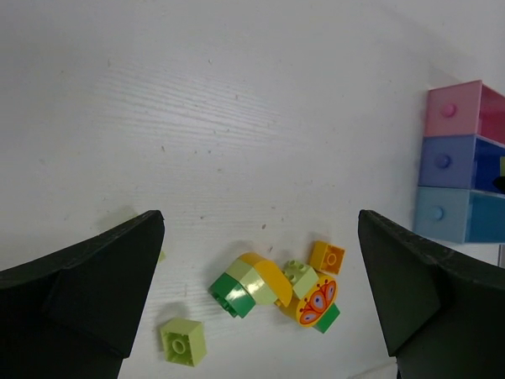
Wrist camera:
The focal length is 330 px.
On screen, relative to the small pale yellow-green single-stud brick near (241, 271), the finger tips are higher.
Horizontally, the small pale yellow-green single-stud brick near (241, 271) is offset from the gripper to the left.
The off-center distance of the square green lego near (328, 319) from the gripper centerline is 70 mm right.
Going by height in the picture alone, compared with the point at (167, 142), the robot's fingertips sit lower.
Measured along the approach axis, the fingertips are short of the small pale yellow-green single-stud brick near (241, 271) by 49 mm.
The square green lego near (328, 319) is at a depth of 368 mm.
